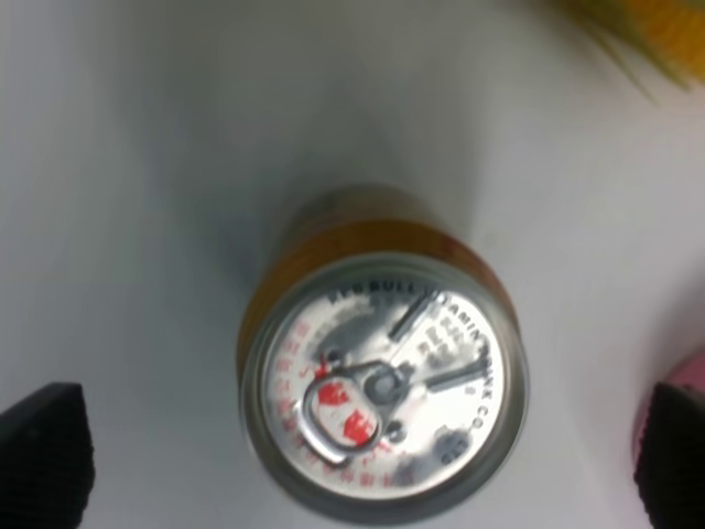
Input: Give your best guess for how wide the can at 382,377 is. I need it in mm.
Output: 64 millimetres
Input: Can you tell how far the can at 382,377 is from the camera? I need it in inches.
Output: 5.3 inches
